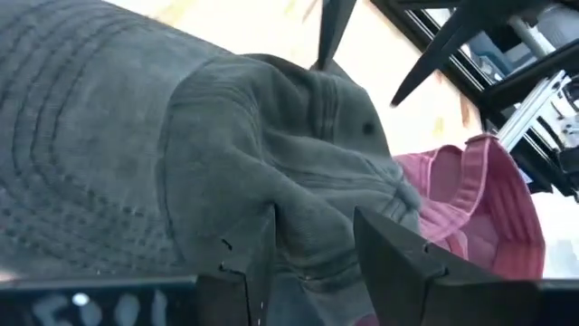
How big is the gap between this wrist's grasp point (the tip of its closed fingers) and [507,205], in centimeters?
22.0

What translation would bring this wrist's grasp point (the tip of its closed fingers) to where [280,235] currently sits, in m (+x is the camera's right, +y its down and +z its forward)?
(-0.014, 0.007, 0.002)

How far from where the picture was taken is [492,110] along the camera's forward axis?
1.533ft

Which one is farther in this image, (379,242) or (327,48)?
(327,48)

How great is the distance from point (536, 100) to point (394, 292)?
0.473 m

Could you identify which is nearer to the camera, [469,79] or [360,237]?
[360,237]

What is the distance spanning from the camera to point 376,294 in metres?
0.085

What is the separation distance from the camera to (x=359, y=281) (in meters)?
0.114

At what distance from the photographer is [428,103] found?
0.380 m

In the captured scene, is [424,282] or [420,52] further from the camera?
[420,52]

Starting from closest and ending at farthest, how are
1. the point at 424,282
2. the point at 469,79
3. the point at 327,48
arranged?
the point at 424,282 < the point at 327,48 < the point at 469,79

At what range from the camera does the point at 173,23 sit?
0.702ft

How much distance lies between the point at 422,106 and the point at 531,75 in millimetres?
171

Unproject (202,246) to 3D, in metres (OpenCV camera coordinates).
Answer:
(-0.034, 0.030, 0.111)

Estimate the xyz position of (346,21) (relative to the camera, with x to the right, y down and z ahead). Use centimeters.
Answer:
(3.2, -8.5, 17.2)

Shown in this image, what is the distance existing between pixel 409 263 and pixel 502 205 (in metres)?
0.237

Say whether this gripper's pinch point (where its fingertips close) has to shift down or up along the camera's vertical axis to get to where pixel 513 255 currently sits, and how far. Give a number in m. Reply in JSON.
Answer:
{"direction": "down", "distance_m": 0.056}

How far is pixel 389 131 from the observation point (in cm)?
30.2

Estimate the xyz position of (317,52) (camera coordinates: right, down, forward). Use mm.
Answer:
(26, -118, 301)

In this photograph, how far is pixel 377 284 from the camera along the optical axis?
0.278 feet

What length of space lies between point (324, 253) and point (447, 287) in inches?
2.39

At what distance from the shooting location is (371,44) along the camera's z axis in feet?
1.182

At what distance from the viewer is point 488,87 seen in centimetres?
45.5

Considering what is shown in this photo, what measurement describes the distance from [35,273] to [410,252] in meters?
0.126

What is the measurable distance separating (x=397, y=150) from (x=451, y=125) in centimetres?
15.0

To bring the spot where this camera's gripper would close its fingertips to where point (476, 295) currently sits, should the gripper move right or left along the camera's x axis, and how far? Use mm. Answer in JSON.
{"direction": "right", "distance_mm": 20}

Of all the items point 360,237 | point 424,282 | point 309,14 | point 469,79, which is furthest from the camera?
point 469,79
